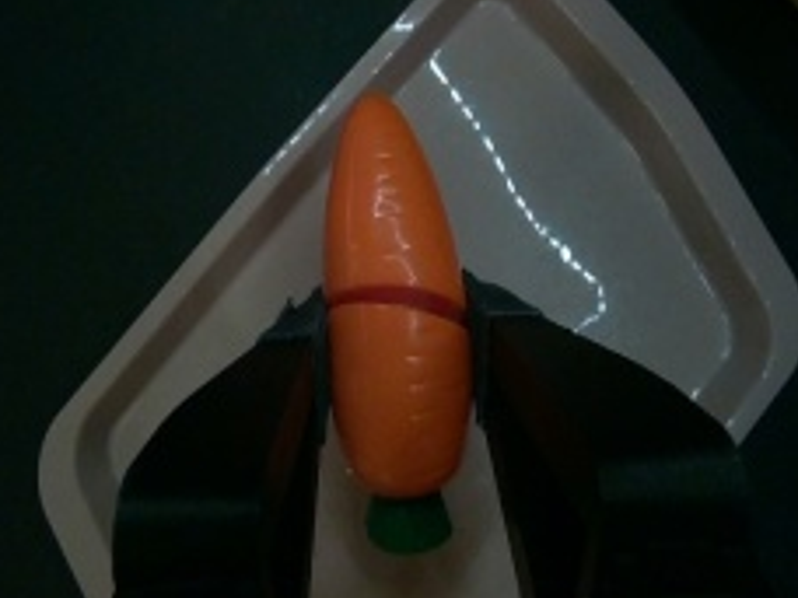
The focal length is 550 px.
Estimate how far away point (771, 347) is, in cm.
17.0
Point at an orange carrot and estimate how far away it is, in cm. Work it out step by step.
Pixel: (393, 288)
Edges: (327, 299), (463, 291)
Size in the image = sqrt((463 - 327)^2 + (299 - 291)^2) = 136 px
True size ≈ 3.2 cm
Distance from the camera = focal length * true size / size in the image = 550 * 3.2 / 136 = 12.9 cm
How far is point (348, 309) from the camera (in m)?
0.126
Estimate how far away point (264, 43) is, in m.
0.193
